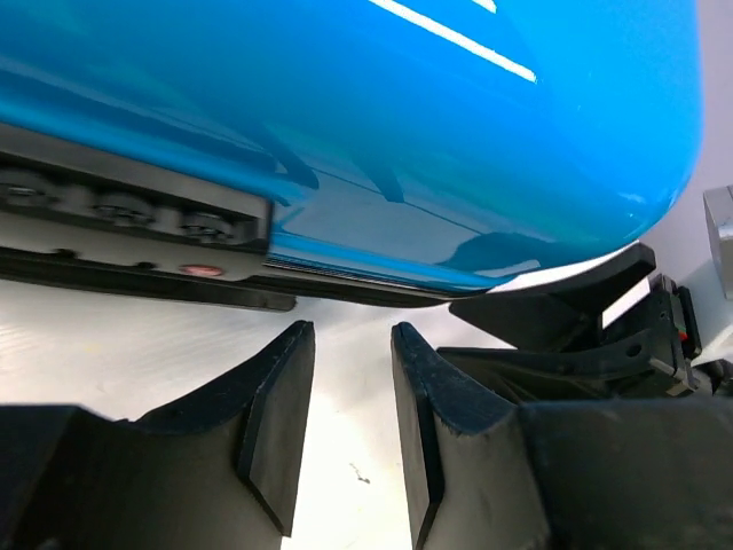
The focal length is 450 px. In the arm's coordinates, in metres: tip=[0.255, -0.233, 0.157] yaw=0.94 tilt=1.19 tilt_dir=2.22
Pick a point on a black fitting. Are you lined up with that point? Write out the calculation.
Black fitting: pixel (126, 212)
Where the gripper would land if lowered vertically: (216, 351)
Gap right in the image ~ -0.071 m
Gap up in the image ~ 0.021 m
Image right, in the arm's axes = (cos(yaw), sin(yaw)) = (cos(0.94), sin(0.94)) = (0.590, 0.808)
Image up, in the arm's axes = (-sin(yaw), cos(yaw)) = (-0.808, 0.590)
Move = gap right * image right + gap up * image up = -0.071 * (0.590, 0.808) + 0.021 * (-0.808, 0.590) = (-0.059, -0.045) m
New position = tip + move = (0.255, -0.233) + (-0.059, -0.045) = (0.196, -0.278) m
Distance to move = sqrt((-0.059)**2 + (-0.045)**2) = 0.074 m
Lined up (within 0.02 m)? 0.074 >= 0.02, so no
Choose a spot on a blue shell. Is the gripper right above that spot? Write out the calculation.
Blue shell: pixel (344, 115)
Where the gripper would land if lowered vertically: (216, 351)
Gap right in the image ~ -0.035 m, after correcting for the viewing angle (in raw pixels, the point is right of the landing spot)
Gap up in the image ~ 0.041 m
Image right, in the arm's axes = (cos(yaw), sin(yaw)) = (cos(0.94), sin(0.94)) = (0.590, 0.808)
Image up, in the arm's axes = (-sin(yaw), cos(yaw)) = (-0.808, 0.590)
Move = gap right * image right + gap up * image up = -0.035 * (0.590, 0.808) + 0.041 * (-0.808, 0.590) = (-0.054, -0.004) m
New position = tip + move = (0.255, -0.233) + (-0.054, -0.004) = (0.201, -0.237) m
Distance to move = sqrt((-0.054)**2 + (-0.004)**2) = 0.054 m
Lined up (within 0.02 m)? 0.054 >= 0.02, so no
